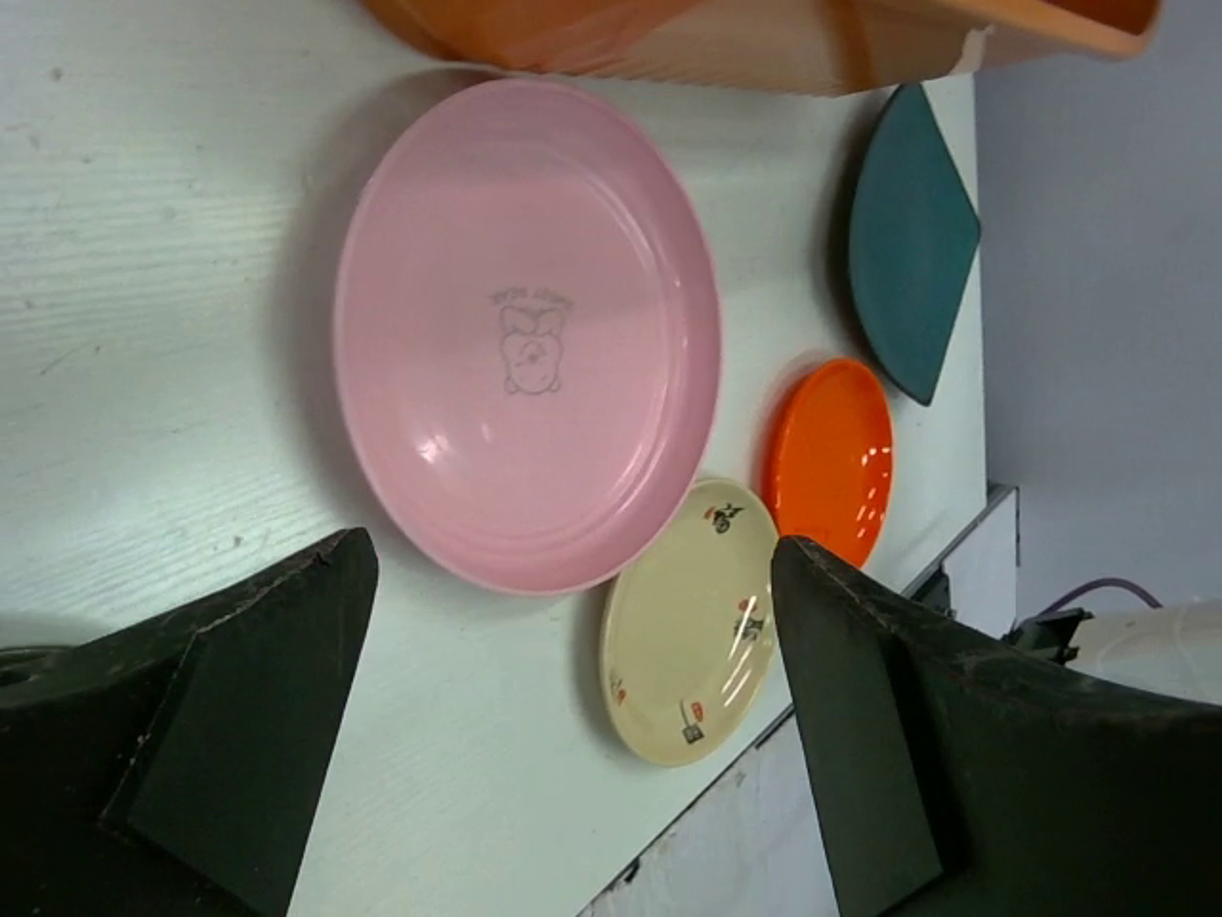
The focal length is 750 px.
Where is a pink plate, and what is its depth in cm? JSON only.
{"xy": [527, 319], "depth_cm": 31.1}
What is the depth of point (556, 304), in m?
0.322
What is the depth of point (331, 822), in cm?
27.2
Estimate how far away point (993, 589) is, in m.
0.771
